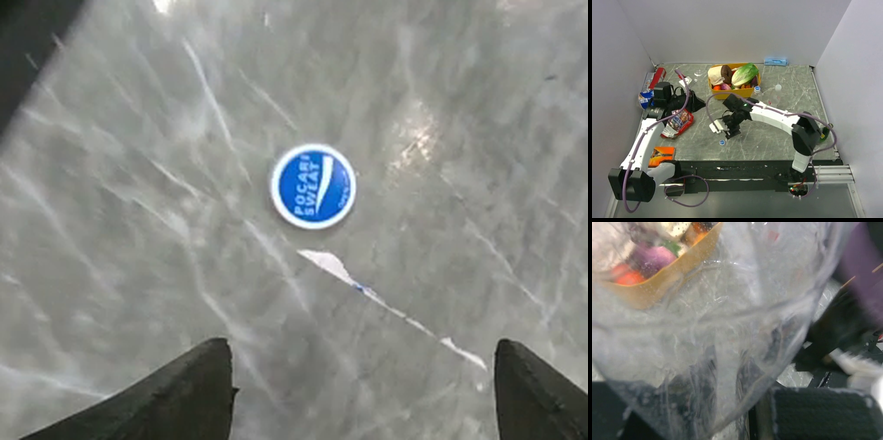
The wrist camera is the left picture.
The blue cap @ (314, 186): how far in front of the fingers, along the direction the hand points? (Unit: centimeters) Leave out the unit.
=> 8.9
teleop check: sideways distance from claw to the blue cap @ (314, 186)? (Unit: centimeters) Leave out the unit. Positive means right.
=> -1.9
